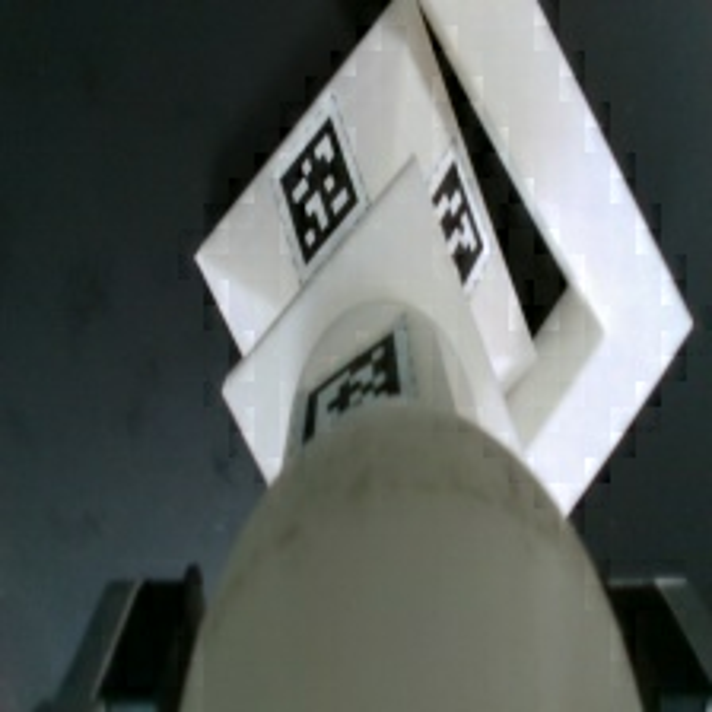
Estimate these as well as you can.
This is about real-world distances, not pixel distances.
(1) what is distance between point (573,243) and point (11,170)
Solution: About 186 mm
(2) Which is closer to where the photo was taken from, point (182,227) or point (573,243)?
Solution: Point (573,243)
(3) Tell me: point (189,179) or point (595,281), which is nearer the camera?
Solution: Point (595,281)
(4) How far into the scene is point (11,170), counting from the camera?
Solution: About 173 mm
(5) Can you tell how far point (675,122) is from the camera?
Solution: About 170 mm
